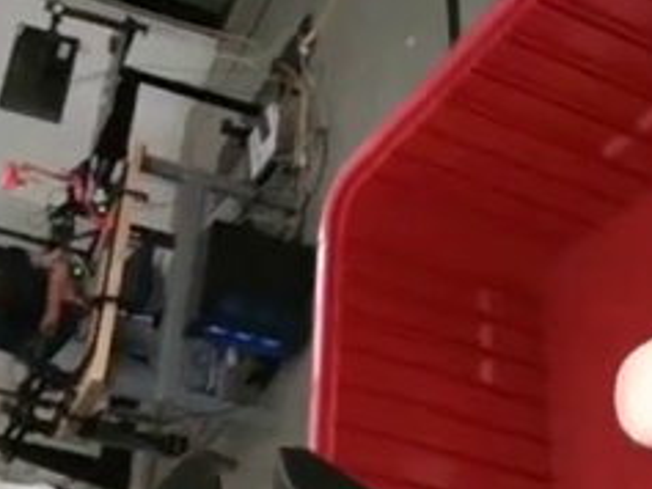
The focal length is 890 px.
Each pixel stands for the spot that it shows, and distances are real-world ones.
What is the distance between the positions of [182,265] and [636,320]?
3134 mm

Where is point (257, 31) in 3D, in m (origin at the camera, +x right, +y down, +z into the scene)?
(-0.448, -1.309, 5.682)

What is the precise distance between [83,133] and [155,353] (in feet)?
5.565

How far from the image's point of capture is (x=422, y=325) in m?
0.726

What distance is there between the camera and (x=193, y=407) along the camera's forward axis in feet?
11.392

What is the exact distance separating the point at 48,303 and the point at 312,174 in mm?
1359

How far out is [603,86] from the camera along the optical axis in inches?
25.31

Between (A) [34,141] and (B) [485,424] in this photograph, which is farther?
(A) [34,141]

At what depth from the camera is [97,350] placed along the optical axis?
339.0cm

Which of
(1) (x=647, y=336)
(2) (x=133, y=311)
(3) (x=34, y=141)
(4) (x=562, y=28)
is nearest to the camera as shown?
(4) (x=562, y=28)

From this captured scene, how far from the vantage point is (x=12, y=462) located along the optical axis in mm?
3905

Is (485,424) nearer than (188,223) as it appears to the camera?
Yes

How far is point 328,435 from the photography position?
2.074 ft

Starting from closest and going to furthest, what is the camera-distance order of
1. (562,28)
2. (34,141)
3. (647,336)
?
(562,28), (647,336), (34,141)

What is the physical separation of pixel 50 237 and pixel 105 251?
0.365 m

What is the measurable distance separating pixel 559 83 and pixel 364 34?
3.573 m

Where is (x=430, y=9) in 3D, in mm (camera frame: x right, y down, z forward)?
(367, -867, 3544)

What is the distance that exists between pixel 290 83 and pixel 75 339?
1862mm

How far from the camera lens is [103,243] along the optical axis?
3.710m

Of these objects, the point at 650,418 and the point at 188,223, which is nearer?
the point at 650,418

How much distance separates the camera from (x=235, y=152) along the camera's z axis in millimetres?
4825

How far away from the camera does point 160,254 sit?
12.515 feet

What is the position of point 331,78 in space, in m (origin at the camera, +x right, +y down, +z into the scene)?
(0.005, -0.770, 4.342)
